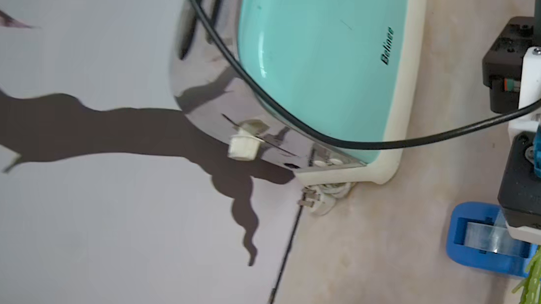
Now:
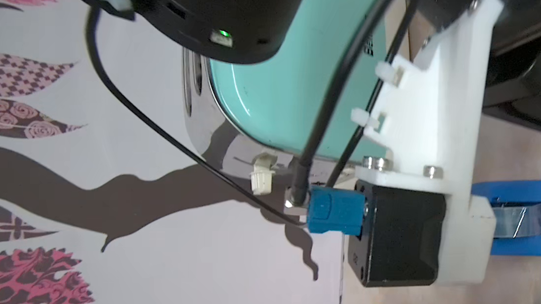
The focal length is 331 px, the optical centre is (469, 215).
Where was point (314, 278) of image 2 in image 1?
[250, 263]
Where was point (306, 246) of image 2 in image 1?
[250, 227]
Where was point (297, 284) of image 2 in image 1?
[230, 264]
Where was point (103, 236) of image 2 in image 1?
[13, 155]
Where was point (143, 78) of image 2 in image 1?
[124, 2]
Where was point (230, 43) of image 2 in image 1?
moved
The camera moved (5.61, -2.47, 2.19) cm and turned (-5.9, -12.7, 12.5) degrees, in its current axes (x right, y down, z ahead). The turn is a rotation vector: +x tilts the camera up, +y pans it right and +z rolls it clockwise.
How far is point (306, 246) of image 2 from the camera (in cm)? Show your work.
Same point in image 1: (250, 227)
Lens distortion: small
Without the rotation = (250, 227) rotated by (5.9, 12.7, -12.5) degrees = (347, 228)
Parallax in x = 347 - 306 = 41 px
Pixels from centre = 347 - 469 = -122 px
Depth = (focal length · move right - pixels from centre · move ahead) / parallax = (331 · 5.61 - (-122) · 2.19) / 41 = (1856.91 - (-267.18)) / 41 = 2124.09 / 41 = 51.8 cm
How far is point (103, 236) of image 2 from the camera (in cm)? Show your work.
Same point in image 1: (13, 155)
Lens distortion: small
Without the rotation = (13, 155) rotated by (5.9, 12.7, -12.5) degrees = (171, 209)
Parallax in x = 171 - 103 = 68 px
Pixels from centre = 171 - 469 = -298 px
Depth = (focal length · move right - pixels from centre · move ahead) / parallax = (331 · 5.61 - (-298) · 2.19) / 68 = (1856.91 - (-652.62)) / 68 = 2509.53 / 68 = 36.9 cm
